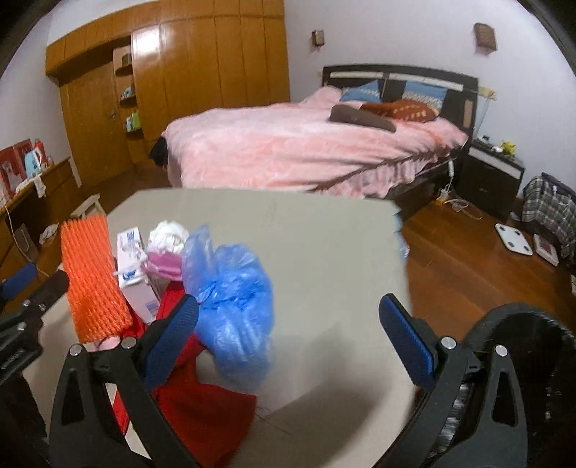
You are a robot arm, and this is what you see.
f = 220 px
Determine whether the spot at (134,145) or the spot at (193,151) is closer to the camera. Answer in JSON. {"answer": "spot at (193,151)"}
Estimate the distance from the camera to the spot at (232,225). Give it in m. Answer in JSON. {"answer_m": 0.306}
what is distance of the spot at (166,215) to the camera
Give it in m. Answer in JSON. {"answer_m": 0.345}
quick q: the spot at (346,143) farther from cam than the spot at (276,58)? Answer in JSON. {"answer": false}
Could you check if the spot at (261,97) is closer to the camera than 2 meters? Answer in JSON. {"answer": false}
